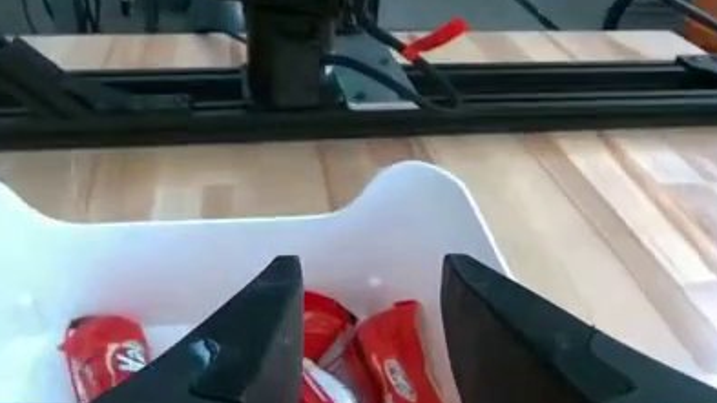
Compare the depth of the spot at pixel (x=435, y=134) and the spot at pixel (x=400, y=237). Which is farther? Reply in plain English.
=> The spot at pixel (x=435, y=134) sits farther back.
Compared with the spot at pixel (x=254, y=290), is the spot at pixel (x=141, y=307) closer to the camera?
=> no
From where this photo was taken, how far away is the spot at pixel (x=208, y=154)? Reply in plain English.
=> It's 0.367 m away.
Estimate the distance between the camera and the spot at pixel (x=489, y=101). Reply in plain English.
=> The spot at pixel (x=489, y=101) sits about 0.415 m away.
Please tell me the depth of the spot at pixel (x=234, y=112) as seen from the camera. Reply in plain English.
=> The depth is 0.372 m.
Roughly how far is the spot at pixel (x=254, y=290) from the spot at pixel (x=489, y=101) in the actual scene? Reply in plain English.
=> Best guess: 0.355 m.
